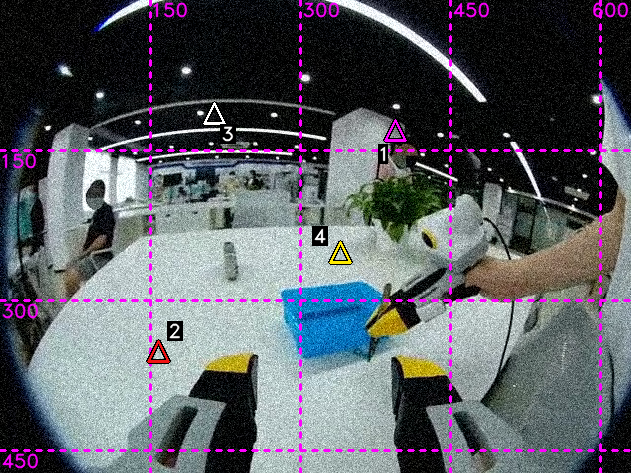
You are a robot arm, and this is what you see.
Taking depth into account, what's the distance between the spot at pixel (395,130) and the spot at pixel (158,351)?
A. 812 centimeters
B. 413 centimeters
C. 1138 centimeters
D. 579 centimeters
B. 413 centimeters
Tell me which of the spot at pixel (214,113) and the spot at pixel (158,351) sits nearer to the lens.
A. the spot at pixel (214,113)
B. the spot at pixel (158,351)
B. the spot at pixel (158,351)
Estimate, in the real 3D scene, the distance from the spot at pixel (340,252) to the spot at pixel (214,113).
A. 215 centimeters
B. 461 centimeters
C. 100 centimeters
B. 461 centimeters
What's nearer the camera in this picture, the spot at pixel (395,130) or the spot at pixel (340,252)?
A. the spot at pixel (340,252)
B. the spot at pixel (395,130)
A. the spot at pixel (340,252)
